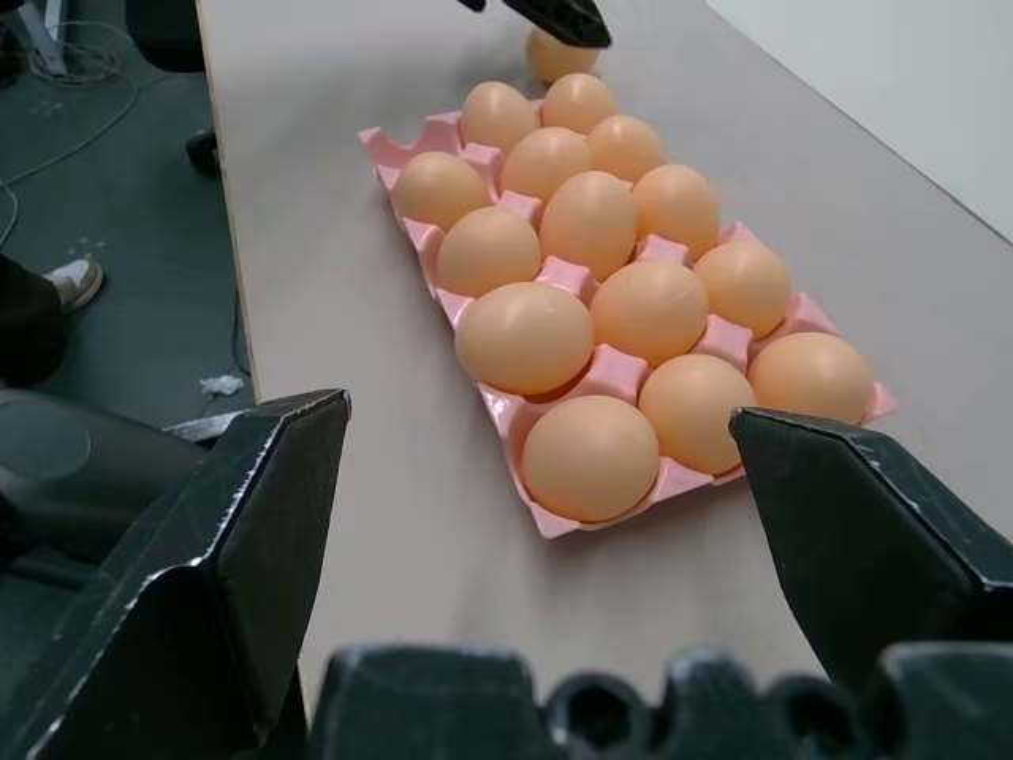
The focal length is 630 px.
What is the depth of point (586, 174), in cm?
26.2
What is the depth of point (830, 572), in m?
0.076
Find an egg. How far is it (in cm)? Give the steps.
Position in the image: (589, 458)
Edge pixels: (521, 459), (659, 459)
Apparent size = 659 − 521 = 138 px
Physical size ≈ 4.3 cm
Distance = focal length × physical size ÷ apparent size = 630 × 4.3 ÷ 138 = 19.6 cm
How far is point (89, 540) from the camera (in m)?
0.364
